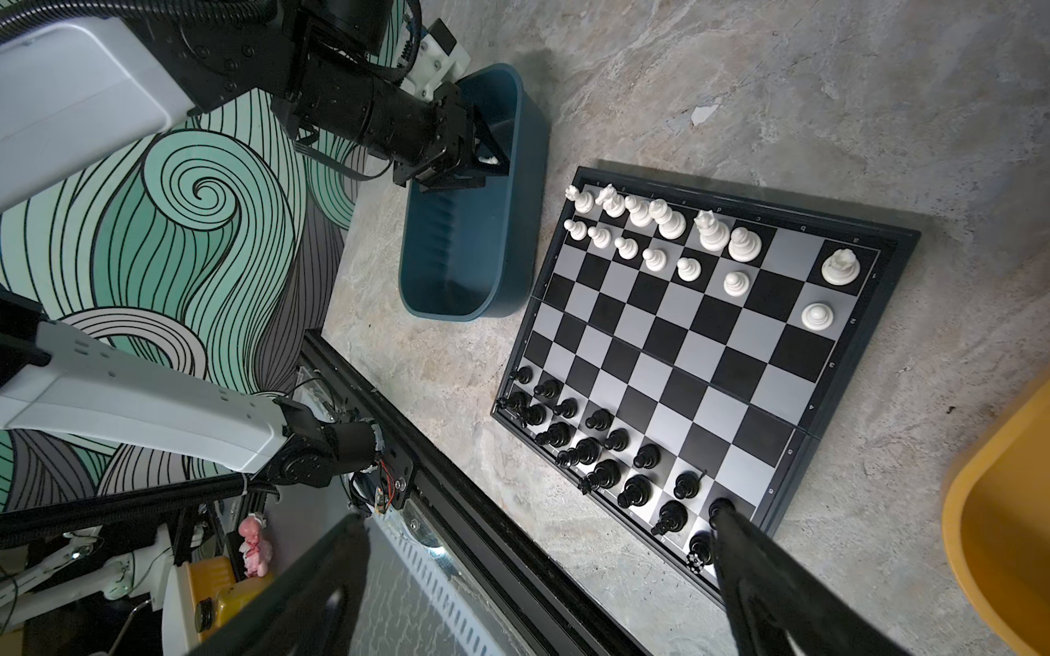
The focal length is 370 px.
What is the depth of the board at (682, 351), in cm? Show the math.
Real size ≈ 24.4 cm
Opposite edges: (537, 281), (828, 422)
Size in pixels = √((828 - 537)² + (422 - 281)²) = 323 px
Distance = focal length · real size / size in pixels = 370 · 24.4 / 323 = 28.0 cm
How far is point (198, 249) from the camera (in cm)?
56.5
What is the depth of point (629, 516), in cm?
29.0
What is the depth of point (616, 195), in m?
0.311
